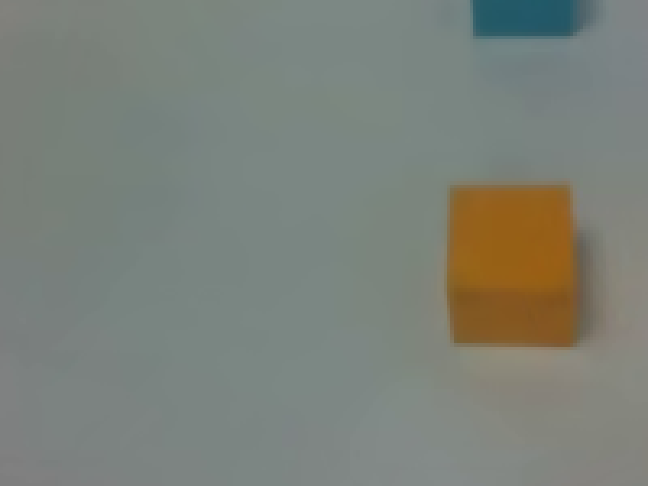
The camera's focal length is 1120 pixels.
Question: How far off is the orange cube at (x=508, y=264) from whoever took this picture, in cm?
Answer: About 36.3 centimetres.

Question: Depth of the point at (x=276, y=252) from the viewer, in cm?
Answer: About 42.1 centimetres.

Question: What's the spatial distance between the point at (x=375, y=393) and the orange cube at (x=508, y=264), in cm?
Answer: About 6.4 centimetres.

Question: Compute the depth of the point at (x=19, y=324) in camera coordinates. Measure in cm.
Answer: About 41.8 centimetres.

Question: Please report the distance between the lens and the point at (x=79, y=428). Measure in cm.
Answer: About 39.1 centimetres.

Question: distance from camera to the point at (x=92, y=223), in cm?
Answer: About 44.0 centimetres.

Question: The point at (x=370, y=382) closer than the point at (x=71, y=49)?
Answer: Yes.

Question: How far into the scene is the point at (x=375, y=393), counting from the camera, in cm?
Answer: About 38.4 centimetres.

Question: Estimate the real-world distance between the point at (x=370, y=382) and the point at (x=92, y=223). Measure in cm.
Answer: About 13.1 centimetres.

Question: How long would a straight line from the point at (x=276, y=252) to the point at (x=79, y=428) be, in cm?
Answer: About 9.5 centimetres.

